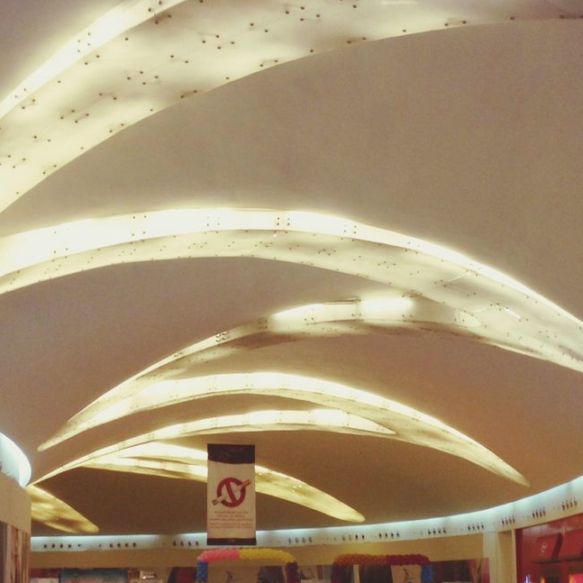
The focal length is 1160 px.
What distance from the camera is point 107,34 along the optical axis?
28.6ft

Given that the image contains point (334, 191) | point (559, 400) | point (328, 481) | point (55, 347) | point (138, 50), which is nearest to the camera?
point (138, 50)

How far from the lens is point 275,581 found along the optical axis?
43.4 meters

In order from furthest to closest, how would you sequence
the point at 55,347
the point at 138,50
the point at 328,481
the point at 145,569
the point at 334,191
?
the point at 145,569, the point at 328,481, the point at 55,347, the point at 334,191, the point at 138,50

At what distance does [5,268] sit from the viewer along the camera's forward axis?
44.7 feet

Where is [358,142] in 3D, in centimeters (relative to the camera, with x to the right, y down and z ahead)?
(61, -135, 1079)

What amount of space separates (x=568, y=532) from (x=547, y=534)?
2.43 m

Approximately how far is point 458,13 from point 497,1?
353mm

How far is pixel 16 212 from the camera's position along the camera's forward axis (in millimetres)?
12086

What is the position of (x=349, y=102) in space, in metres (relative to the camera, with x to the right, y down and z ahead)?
(0.49, -1.61, 10.12)

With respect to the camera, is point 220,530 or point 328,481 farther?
point 328,481

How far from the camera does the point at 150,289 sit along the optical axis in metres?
15.4

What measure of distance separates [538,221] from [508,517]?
23.9 metres

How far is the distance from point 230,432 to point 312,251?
18.3 m

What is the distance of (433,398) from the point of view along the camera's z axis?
23365mm

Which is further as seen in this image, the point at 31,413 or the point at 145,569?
the point at 145,569

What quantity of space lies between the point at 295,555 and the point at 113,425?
70.7 ft

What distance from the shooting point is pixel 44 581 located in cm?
3058

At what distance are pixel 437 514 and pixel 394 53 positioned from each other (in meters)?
31.3

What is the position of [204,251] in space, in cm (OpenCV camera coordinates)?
(-107, -48, 1430)

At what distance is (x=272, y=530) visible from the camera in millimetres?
47065

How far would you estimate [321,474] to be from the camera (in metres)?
37.2

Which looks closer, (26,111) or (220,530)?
(26,111)
